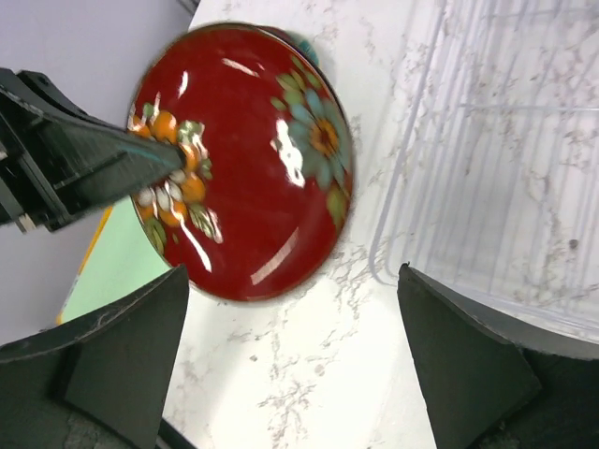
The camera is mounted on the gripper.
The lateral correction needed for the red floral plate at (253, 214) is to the left.
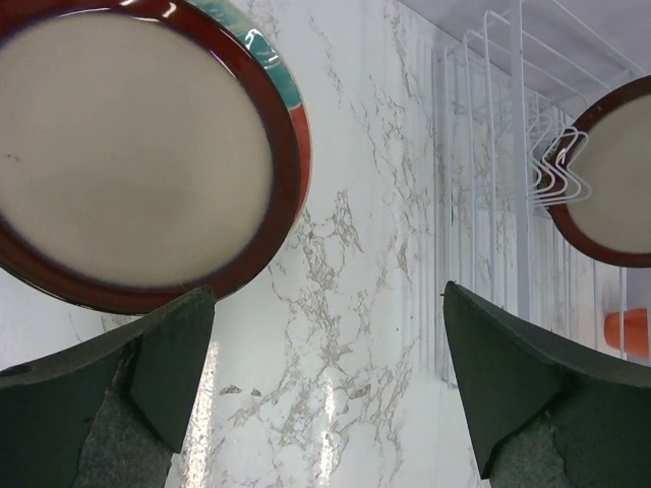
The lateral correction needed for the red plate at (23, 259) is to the left.
